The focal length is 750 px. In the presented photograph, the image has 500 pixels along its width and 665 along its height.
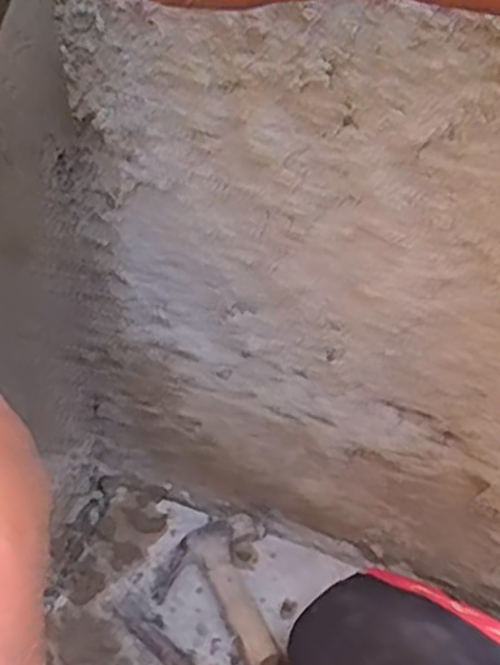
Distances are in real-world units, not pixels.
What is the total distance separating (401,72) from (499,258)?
156 mm

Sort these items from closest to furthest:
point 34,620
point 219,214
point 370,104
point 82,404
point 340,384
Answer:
point 34,620, point 370,104, point 219,214, point 340,384, point 82,404

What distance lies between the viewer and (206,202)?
0.601 metres

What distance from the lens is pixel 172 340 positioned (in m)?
0.718

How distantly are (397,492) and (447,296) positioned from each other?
244 millimetres

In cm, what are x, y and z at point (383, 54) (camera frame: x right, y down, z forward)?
(8.7, -18.2, 47.8)

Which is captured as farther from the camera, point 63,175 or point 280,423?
point 280,423

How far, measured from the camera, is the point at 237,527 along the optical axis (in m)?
0.795

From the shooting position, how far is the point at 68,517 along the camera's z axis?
2.625 ft

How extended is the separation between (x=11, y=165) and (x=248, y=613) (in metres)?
0.465

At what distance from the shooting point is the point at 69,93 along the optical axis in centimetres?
56.7

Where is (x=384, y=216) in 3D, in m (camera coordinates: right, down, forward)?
(0.101, -0.087, 0.552)

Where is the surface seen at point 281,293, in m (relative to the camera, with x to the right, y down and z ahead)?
(0.027, -0.034, 0.637)

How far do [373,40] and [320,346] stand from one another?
0.276m

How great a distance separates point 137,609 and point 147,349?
0.798 ft

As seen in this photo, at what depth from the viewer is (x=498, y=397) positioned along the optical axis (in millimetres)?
632

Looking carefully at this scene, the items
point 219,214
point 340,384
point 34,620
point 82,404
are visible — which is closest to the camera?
point 34,620

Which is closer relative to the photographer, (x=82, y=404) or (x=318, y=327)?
(x=318, y=327)

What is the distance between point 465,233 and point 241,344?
238 millimetres

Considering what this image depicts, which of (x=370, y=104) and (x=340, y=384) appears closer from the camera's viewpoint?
(x=370, y=104)

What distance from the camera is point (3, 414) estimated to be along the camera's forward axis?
403 mm

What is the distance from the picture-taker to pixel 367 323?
624 millimetres

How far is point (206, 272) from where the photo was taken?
649 mm
